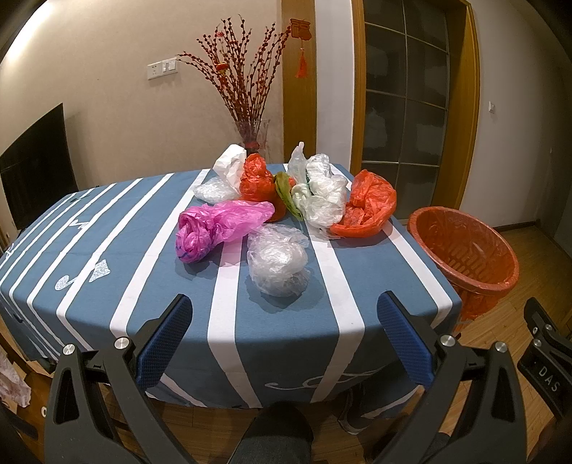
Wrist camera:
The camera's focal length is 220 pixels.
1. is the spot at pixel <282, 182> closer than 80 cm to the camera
yes
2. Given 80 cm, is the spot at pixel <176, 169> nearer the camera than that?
no
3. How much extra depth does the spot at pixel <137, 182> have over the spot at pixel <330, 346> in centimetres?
41.9 cm
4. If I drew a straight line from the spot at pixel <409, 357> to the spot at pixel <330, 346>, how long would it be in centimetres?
15.6 cm
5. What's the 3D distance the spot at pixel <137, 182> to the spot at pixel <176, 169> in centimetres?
45.9 cm
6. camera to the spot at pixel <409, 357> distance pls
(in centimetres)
7.0 cm
